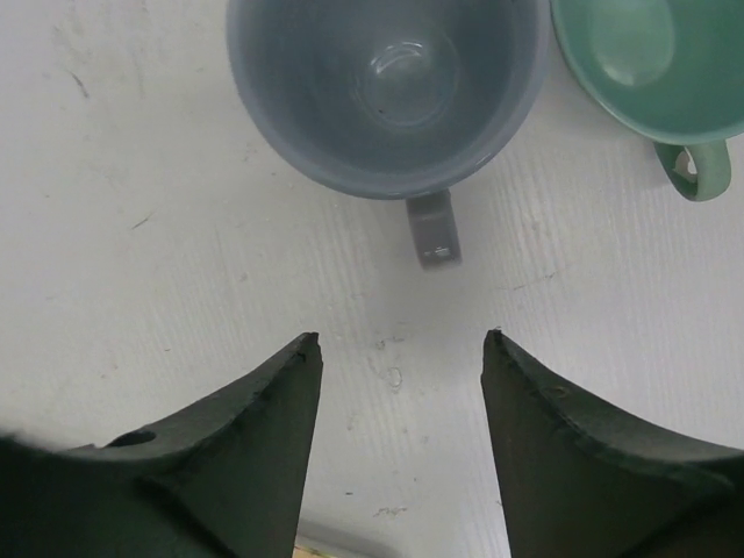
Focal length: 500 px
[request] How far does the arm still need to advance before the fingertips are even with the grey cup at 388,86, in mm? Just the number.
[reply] 126
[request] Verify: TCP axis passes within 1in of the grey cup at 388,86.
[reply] Yep
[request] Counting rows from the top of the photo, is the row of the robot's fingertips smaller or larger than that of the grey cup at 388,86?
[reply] Larger
